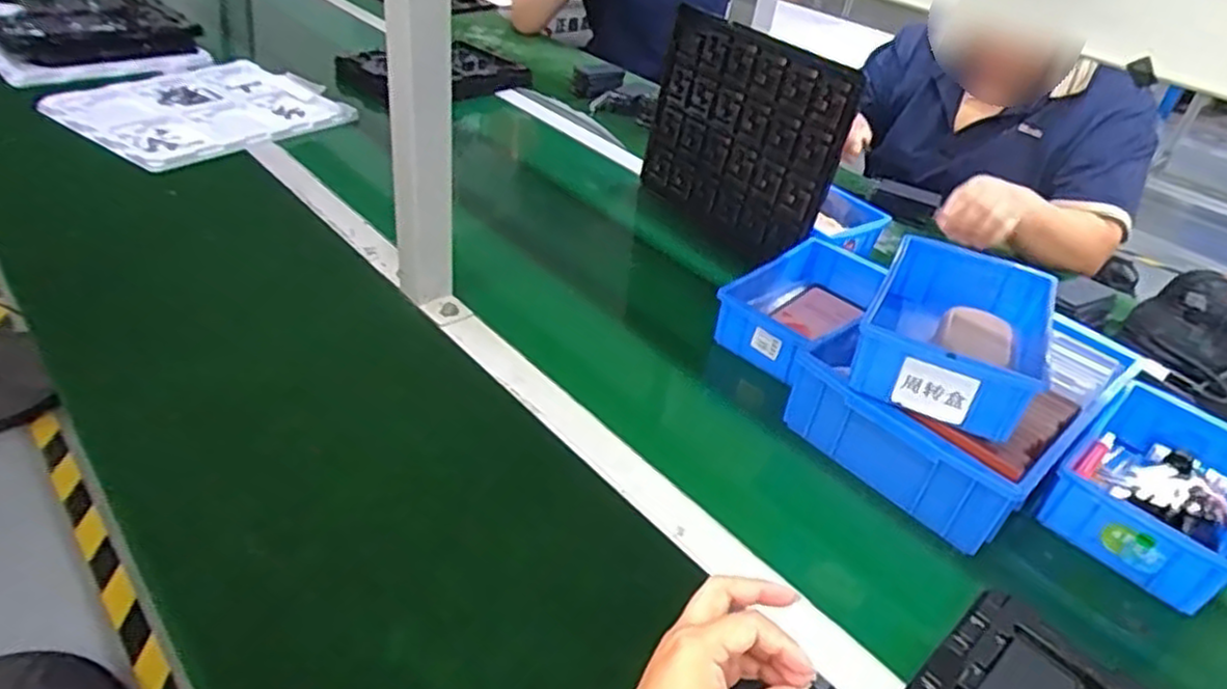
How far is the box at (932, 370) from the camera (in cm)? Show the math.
Opposite edges: (859, 322), (1048, 386)
Physical size ~ 17.0 cm
Apparent size = sqrt((1048 - 859)**2 + (386 - 322)**2) = 200 px
Focal length ~ 740 px
Distance from the camera = focal length * physical size / apparent size = 740 * 17.0 / 200 = 62.9 cm
